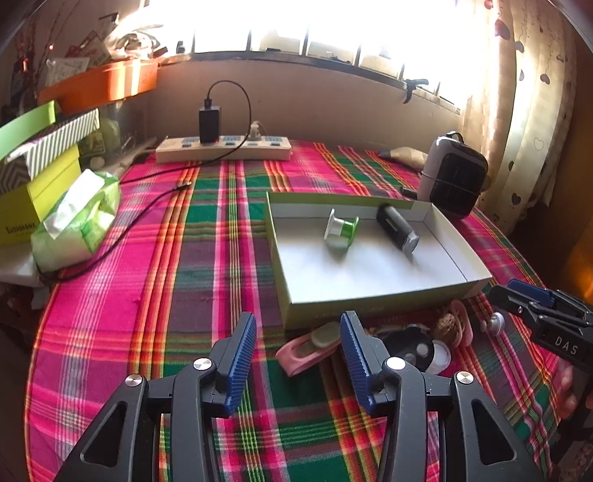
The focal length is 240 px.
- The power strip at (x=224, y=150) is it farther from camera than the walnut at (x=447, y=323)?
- yes
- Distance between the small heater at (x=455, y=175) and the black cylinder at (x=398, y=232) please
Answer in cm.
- 17.9 cm
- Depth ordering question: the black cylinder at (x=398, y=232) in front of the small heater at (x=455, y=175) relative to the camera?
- yes
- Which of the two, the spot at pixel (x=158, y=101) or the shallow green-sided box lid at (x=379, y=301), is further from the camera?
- the spot at pixel (x=158, y=101)
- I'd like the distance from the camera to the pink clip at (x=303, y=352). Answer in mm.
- 143 mm
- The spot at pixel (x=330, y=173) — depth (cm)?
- 41.6 cm
